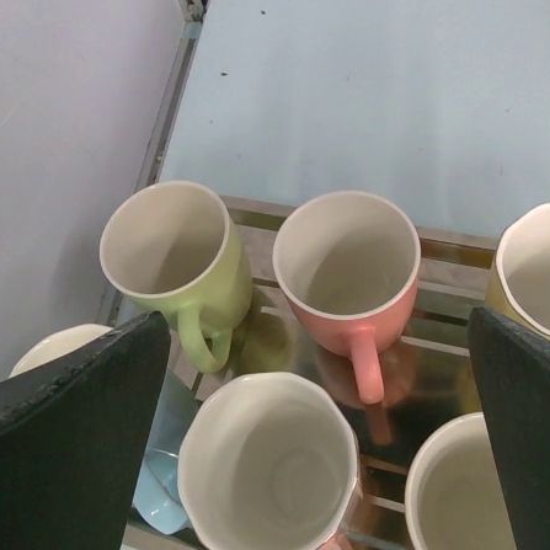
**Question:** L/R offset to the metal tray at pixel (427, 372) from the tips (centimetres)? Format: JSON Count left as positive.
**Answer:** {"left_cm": -7.4}

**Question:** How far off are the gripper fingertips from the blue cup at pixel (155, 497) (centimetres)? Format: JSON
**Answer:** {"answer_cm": 15.4}

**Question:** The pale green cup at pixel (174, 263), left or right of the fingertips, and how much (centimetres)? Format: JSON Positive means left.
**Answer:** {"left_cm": 10.4}

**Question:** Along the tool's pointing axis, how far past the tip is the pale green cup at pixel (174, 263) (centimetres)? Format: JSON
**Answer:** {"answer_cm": 16.0}

